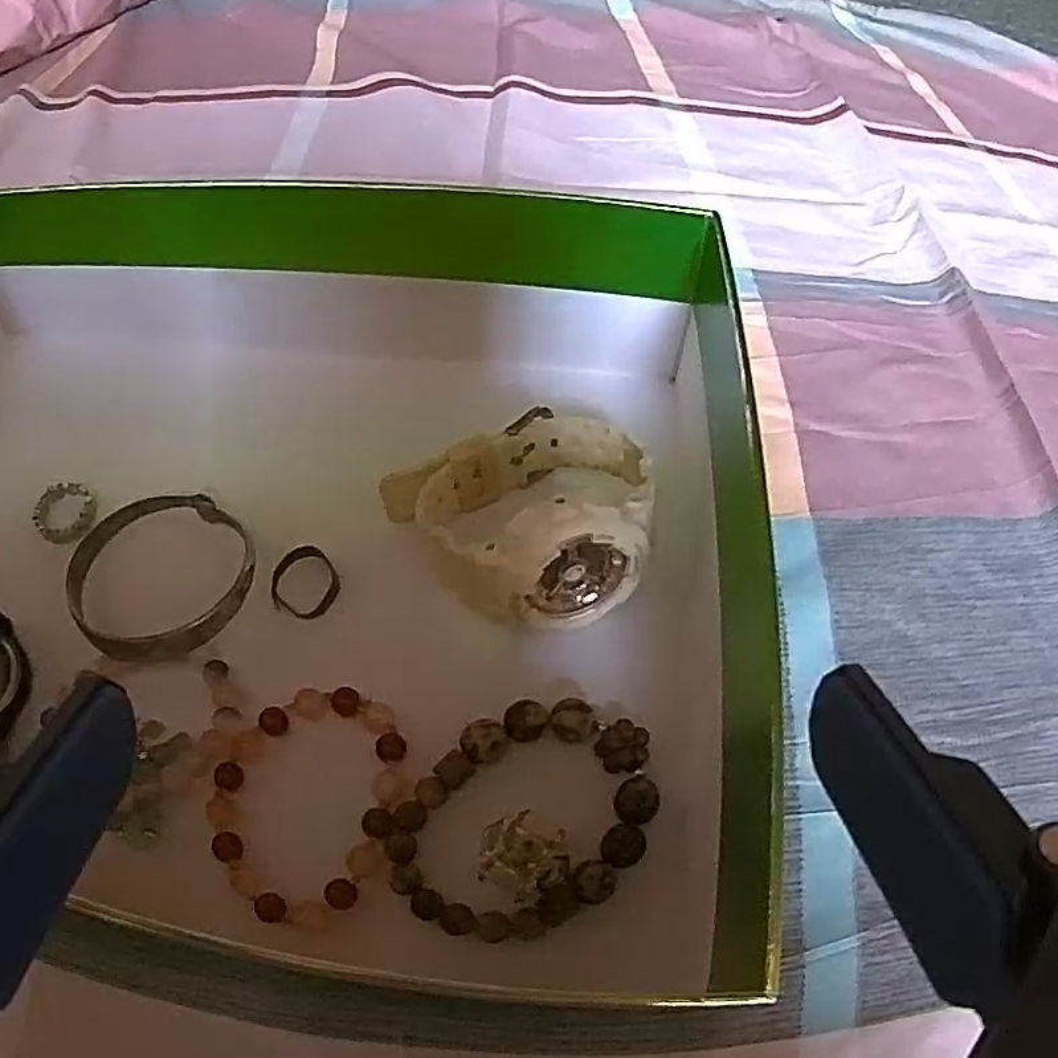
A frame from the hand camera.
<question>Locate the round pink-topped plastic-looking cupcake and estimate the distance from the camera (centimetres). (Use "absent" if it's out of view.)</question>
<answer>absent</answer>
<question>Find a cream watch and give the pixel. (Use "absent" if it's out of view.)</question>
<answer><536, 532></answer>
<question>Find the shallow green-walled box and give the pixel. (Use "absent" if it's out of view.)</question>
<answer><331, 228></answer>
